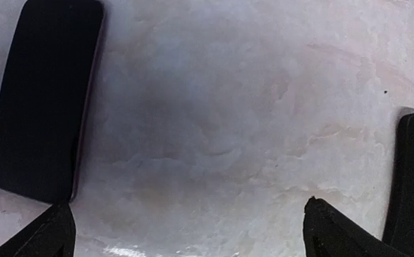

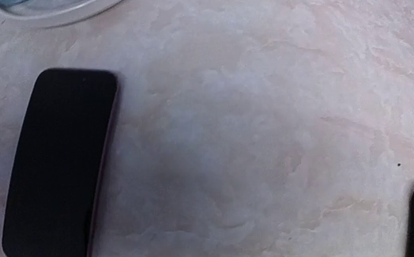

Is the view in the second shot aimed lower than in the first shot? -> No.
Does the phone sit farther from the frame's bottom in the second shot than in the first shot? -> No.
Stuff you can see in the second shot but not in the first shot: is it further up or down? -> Up.
